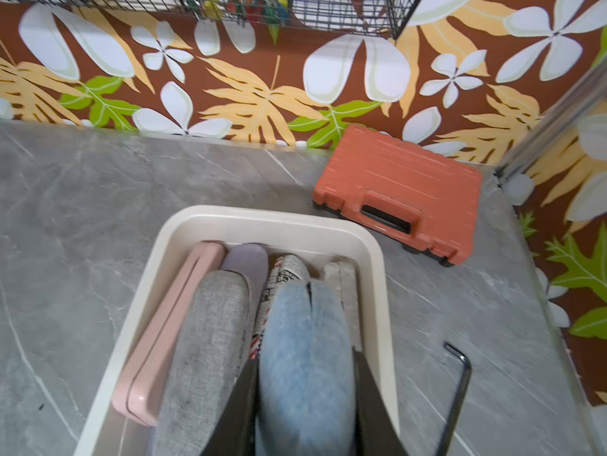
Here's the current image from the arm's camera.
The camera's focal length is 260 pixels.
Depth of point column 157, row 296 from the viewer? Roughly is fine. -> Approx. 0.23 meters.
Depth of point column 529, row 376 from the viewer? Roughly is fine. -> Approx. 0.39 meters.
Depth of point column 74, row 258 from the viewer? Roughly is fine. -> Approx. 0.41 meters.
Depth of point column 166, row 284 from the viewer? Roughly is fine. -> Approx. 0.25 meters.
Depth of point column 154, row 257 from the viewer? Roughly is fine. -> Approx. 0.24 meters.
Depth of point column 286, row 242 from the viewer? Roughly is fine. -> Approx. 0.30 meters.
